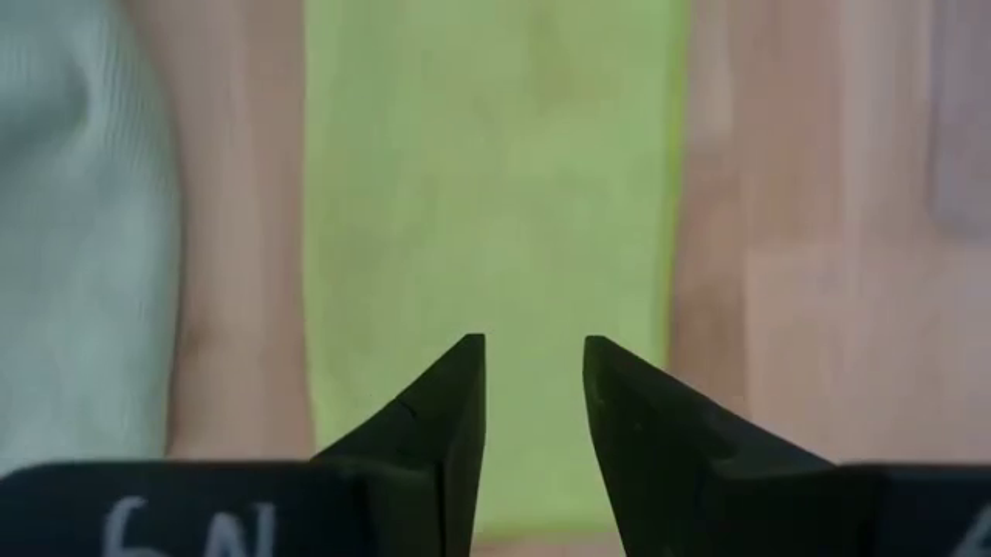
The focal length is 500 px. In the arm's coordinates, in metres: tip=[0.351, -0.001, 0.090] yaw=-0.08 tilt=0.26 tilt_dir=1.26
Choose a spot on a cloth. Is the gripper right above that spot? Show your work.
Cloth: at (87, 170)
Going straight down, the gripper lands at: (503, 302)
Gap right in the image: about -0.147 m
Gap up in the image: about 0.050 m
Image right, in the arm's axes = (cos(yaw), sin(yaw)) = (cos(-0.08), sin(-0.08)) = (0.997, -0.080)
Image up, in the arm's axes = (-sin(yaw), cos(yaw)) = (0.080, 0.997)
Move = gap right * image right + gap up * image up = -0.147 * (0.997, -0.080) + 0.050 * (0.080, 0.997) = (-0.143, 0.062) m
Target = tip + move = (0.351, -0.001) + (-0.143, 0.062) = (0.208, 0.061) m
Length of the move = sqrt((-0.143)^2 + 0.062^2) = 0.156 m
Lined up (within 0.02 m)? 0.156 >= 0.02, so no
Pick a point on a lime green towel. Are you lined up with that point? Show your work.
Lime green towel: at (493, 105)
Going straight down, the gripper lands at: (503, 302)
Gap right in the image: about -0.005 m
Gap up in the image: about 0.077 m
Image right, in the arm's axes = (cos(yaw), sin(yaw)) = (cos(-0.08), sin(-0.08)) = (0.997, -0.080)
Image up, in the arm's axes = (-sin(yaw), cos(yaw)) = (0.080, 0.997)
Move = gap right * image right + gap up * image up = -0.005 * (0.997, -0.080) + 0.077 * (0.080, 0.997) = (0.001, 0.077) m
Target = tip + move = (0.351, -0.001) + (0.001, 0.077) = (0.352, 0.076) m
Length of the move = sqrt(0.001^2 + 0.077^2) = 0.077 m
Lined up (within 0.02 m)? 0.077 >= 0.02, so no
